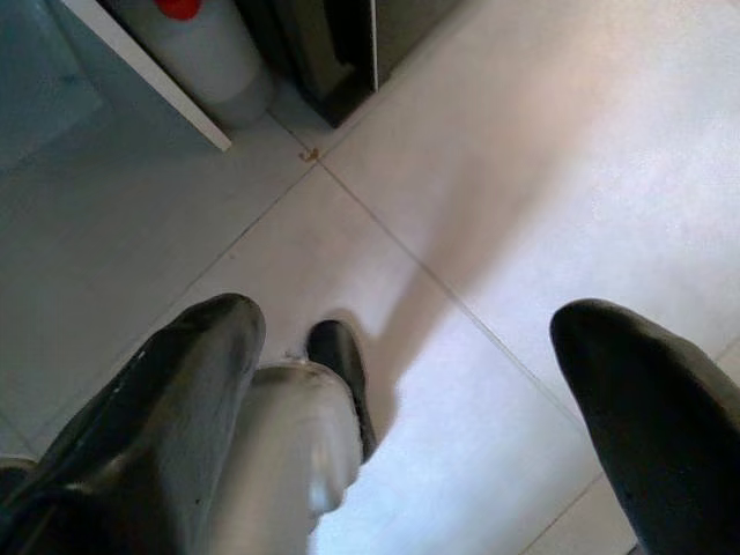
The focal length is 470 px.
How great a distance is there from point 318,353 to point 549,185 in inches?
15.27

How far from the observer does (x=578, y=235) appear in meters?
0.633

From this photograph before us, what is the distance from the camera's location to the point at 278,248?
65.5 centimetres

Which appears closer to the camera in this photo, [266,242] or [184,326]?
[184,326]

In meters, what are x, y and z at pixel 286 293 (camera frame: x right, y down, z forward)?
(-0.116, 0.030, 0.652)

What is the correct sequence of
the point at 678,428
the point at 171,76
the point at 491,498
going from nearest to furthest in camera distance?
1. the point at 678,428
2. the point at 171,76
3. the point at 491,498

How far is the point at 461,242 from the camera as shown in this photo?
0.638 meters

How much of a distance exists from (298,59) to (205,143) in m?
0.220

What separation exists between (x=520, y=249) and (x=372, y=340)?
238 mm

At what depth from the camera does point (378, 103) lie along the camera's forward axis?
2.137 ft

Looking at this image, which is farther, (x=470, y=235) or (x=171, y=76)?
(x=470, y=235)

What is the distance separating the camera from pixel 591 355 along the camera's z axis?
88 millimetres

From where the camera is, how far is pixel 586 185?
2.083 ft

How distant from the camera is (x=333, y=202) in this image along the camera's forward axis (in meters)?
0.652

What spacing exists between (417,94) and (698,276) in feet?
1.503

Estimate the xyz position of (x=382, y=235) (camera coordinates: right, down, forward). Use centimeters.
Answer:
(1.8, -5.1, 64.6)

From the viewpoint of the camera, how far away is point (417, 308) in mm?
638

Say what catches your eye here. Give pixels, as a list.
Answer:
- red cap (178, 7)
